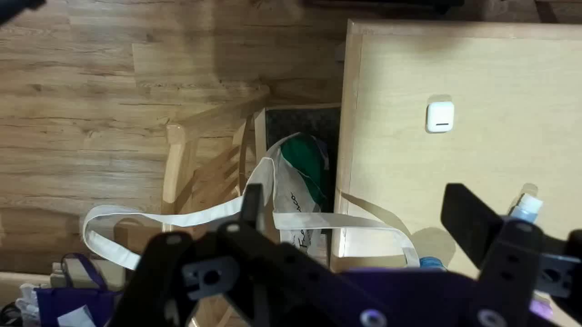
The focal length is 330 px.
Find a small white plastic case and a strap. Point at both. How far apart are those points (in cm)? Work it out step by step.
Small white plastic case: pixel (441, 109), depth ~ 57.8 cm
Strap: pixel (92, 271), depth ~ 152.2 cm
Gap in the image plane ~ 130.9 cm
Depth gap = 152.2 - 57.8 = 94.4 cm
Straight-line distance = sqrt(gap in the image plane**2 + depth gap**2) = sqrt(130.9**2 + 94.4**2) = 161.4 cm
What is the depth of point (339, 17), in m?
1.345
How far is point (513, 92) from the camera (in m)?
0.574
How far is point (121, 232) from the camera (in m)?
1.725
